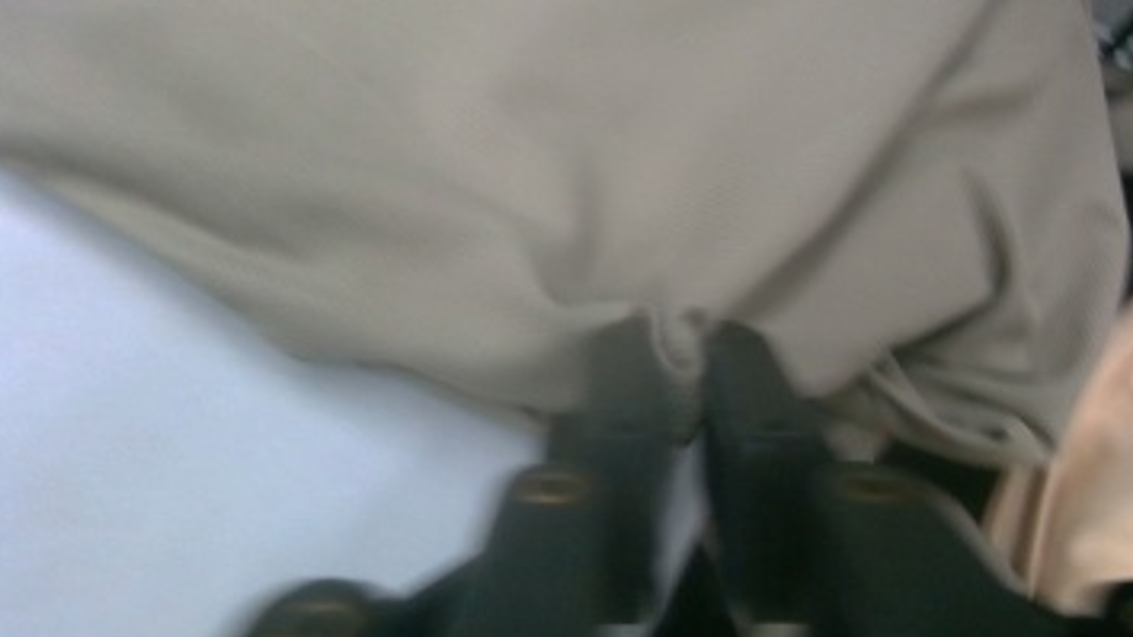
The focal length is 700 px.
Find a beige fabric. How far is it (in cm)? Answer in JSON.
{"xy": [462, 152], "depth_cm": 11.9}
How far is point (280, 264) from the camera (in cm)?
10.5
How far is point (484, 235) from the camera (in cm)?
11.1
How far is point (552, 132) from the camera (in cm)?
12.5
